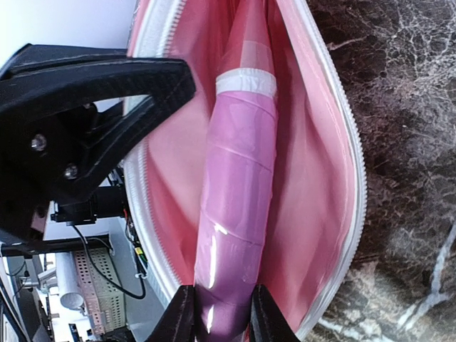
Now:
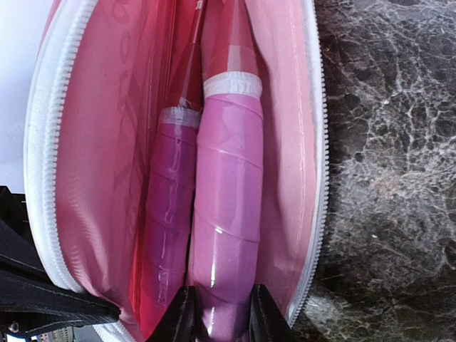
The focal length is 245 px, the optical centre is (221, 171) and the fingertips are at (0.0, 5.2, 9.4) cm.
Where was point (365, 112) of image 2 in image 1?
[382, 45]
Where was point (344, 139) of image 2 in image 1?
[371, 64]
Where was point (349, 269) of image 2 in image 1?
[392, 154]
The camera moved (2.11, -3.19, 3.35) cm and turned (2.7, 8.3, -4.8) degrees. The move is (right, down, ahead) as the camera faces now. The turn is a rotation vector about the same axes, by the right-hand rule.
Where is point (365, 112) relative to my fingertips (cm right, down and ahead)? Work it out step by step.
Same point in image 1: (382, 45)
Lens distortion: too large to triangulate
Depth by eye: about 7.4 cm
Right of the camera: about 5.1 cm
Down from the camera: about -2.1 cm
Offset = (right, down, depth) - fingertips = (5.1, -2.1, 7.4) - (0.0, 5.2, 9.4) = (5.1, -7.3, -2.0) cm
Would closing now pinch that exact spot? no
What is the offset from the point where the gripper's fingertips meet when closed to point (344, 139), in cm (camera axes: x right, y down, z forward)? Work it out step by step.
Same point in image 1: (371, 64)
Lens distortion: too large to triangulate
Depth by eye: about 8.0 cm
Right of the camera: about 4.4 cm
Down from the camera: about -1.2 cm
Offset = (right, down, depth) - fingertips = (4.4, -1.2, 8.0) - (0.0, 5.2, 9.4) = (4.4, -6.4, -1.4) cm
Would closing now pinch that exact spot? no
